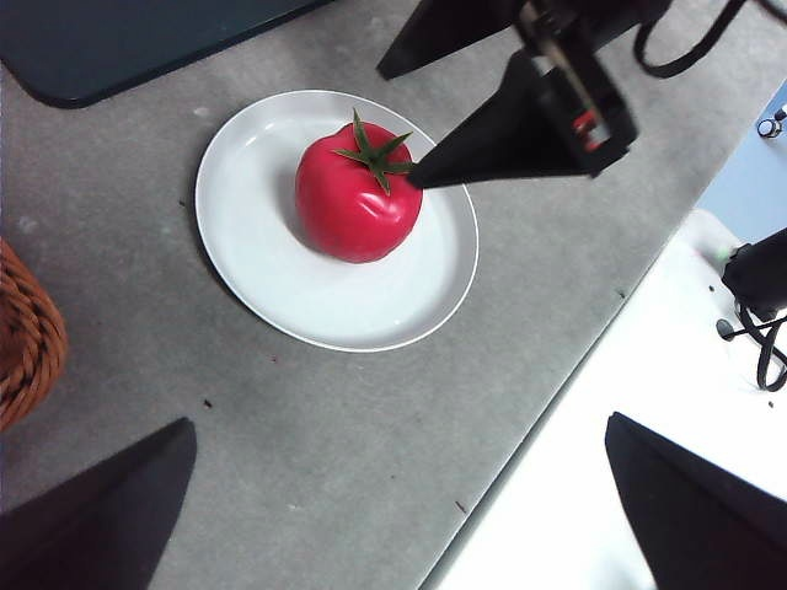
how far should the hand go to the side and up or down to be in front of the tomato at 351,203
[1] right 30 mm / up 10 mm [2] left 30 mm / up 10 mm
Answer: 2
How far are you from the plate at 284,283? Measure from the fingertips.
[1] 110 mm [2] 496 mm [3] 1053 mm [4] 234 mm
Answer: 4
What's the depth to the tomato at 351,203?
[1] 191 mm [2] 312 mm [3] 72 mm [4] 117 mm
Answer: 2
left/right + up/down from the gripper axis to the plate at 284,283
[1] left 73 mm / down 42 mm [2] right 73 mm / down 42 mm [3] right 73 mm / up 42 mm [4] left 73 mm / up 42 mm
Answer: 1
